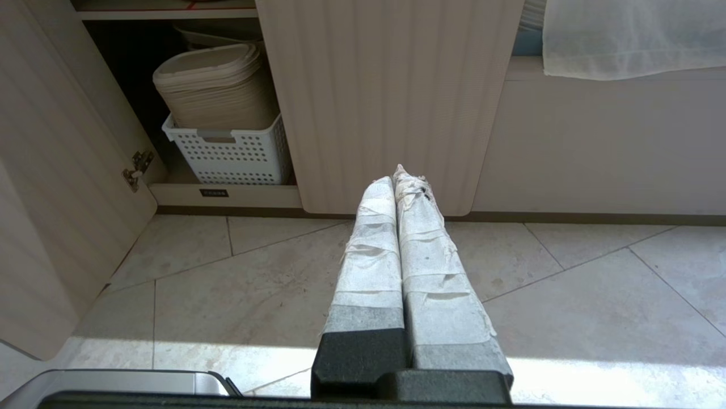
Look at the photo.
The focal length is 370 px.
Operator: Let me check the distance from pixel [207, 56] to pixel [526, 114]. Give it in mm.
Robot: 662mm
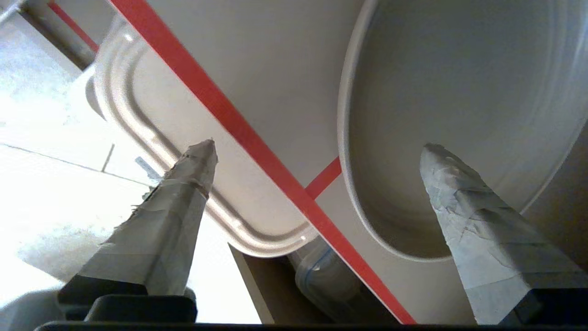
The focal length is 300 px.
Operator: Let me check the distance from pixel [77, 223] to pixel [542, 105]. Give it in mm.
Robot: 715mm
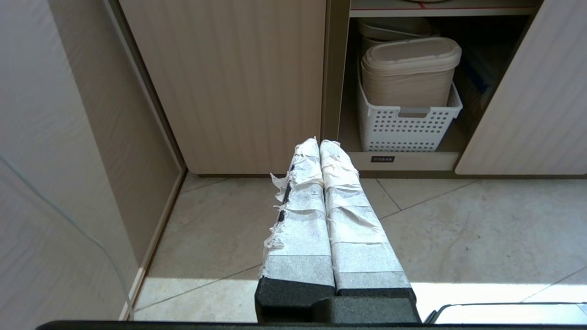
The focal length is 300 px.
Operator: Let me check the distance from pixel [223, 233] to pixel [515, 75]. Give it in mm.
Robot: 842mm
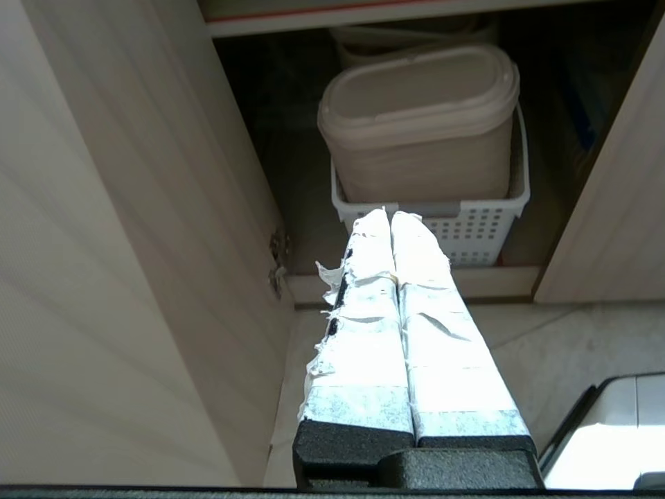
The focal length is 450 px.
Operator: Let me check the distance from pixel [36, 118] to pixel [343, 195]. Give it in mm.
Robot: 412mm
